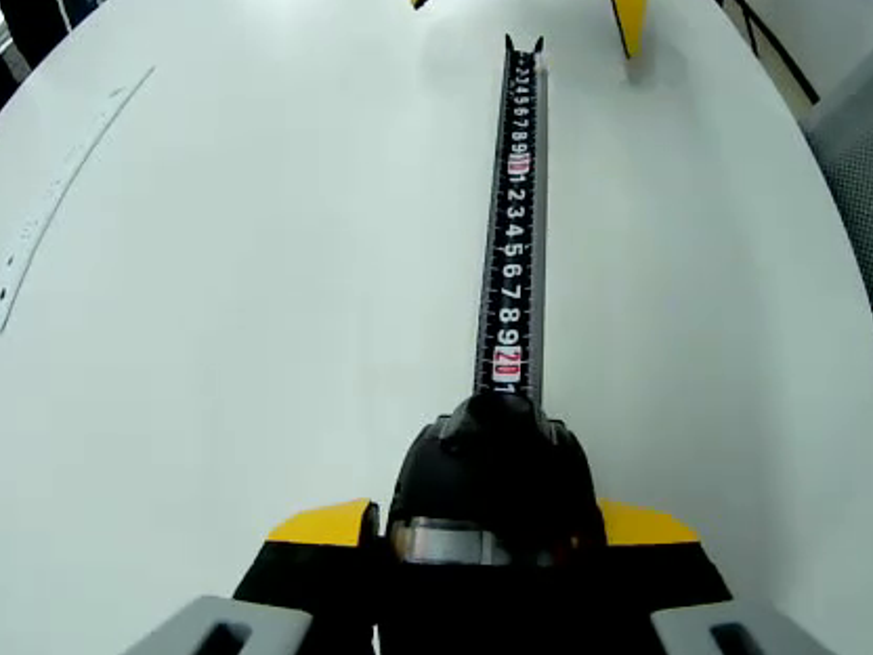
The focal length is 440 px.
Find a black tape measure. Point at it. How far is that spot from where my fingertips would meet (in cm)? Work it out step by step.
Where the fingertips would meet: pixel (513, 509), depth ≈ 11.6 cm
Black tape measure: pixel (508, 364), depth ≈ 16.0 cm
Ahead = object depth - fingertip depth = 16.0 - 11.6 = 4.4 cm
Right of the fingertips ≈ -0.1 cm
Down from the fingertips ≈ -3.6 cm
Straight-line distance = √(ahead² + right² + down²) = √(4.4² + (-0.1)² + (-3.6)²) = 5.7 cm
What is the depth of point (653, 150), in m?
0.225
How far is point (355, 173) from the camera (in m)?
0.211
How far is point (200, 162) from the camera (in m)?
0.219
